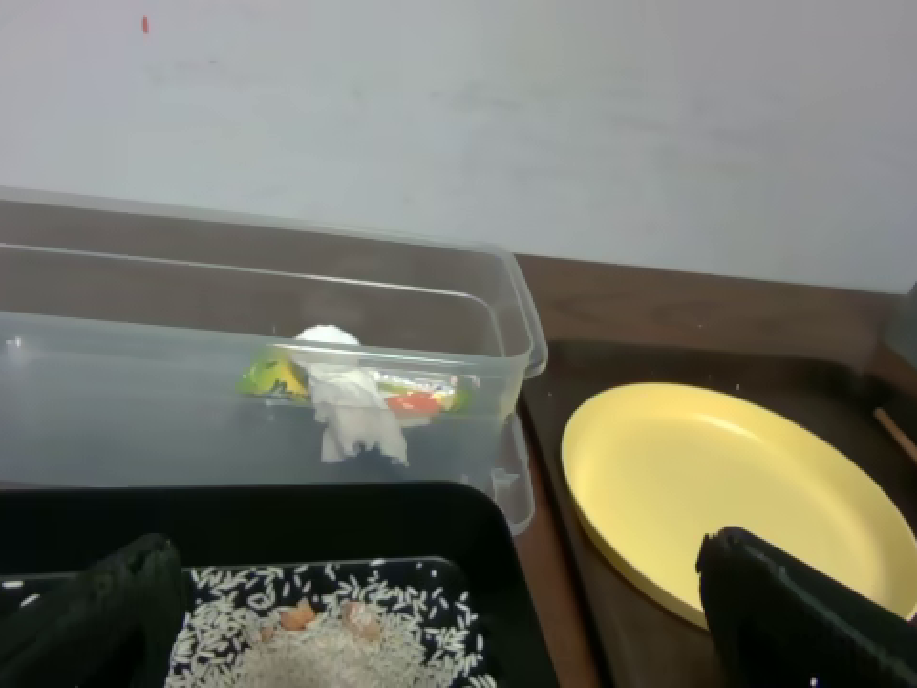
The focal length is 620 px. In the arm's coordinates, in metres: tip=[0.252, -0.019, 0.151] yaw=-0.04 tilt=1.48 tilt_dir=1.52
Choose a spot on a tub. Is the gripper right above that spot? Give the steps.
Tub: at (109, 327)
Where the gripper would land: below the picture
Gap right in the picture ≈ -0.117 m
Gap up in the picture ≈ 0.136 m
Picture right, in the arm's axes = (cos(yaw), sin(yaw)) = (cos(-0.04), sin(-0.04)) = (0.999, -0.040)
Picture up, in the arm's axes = (-sin(yaw), cos(yaw)) = (0.040, 0.999)
Move = gap right * picture right + gap up * picture up = -0.117 * (0.999, -0.040) + 0.136 * (0.040, 0.999) = (-0.111, 0.141) m
Goal = tip + move = (0.252, -0.019) + (-0.111, 0.141) = (0.141, 0.122) m
Length of the move = sqrt((-0.111)^2 + 0.141^2) = 0.179 m
Lined up (within 0.02 m)? 0.179 >= 0.02, so no
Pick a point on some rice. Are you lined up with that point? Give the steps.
Rice: at (337, 641)
Where the gripper would land: below the picture
Gap right in the picture ≈ -0.016 m
Gap up in the picture ≈ 0.083 m
Picture right, in the arm's axes = (cos(yaw), sin(yaw)) = (cos(-0.04), sin(-0.04)) = (0.999, -0.040)
Picture up, in the arm's axes = (-sin(yaw), cos(yaw)) = (0.040, 0.999)
Move = gap right * picture right + gap up * picture up = -0.016 * (0.999, -0.040) + 0.083 * (0.040, 0.999) = (-0.013, 0.084) m
Goal = tip + move = (0.252, -0.019) + (-0.013, 0.084) = (0.239, 0.065) m
Length of the move = sqrt((-0.013)^2 + 0.084^2) = 0.085 m
Lined up (within 0.02 m)? 0.085 >= 0.02, so no
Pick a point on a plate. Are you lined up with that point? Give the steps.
Plate: at (740, 499)
Where the gripper would land: below the picture
Gap right in the picture ≈ 0.196 m
Gap up in the picture ≈ 0.189 m
Picture right, in the arm's axes = (cos(yaw), sin(yaw)) = (cos(-0.04), sin(-0.04)) = (0.999, -0.040)
Picture up, in the arm's axes = (-sin(yaw), cos(yaw)) = (0.040, 0.999)
Move = gap right * picture right + gap up * picture up = 0.196 * (0.999, -0.040) + 0.189 * (0.040, 0.999) = (0.203, 0.181) m
Goal = tip + move = (0.252, -0.019) + (0.203, 0.181) = (0.455, 0.162) m
Length of the move = sqrt(0.203^2 + 0.181^2) = 0.272 m
Lined up (within 0.02 m)? 0.272 >= 0.02, so no
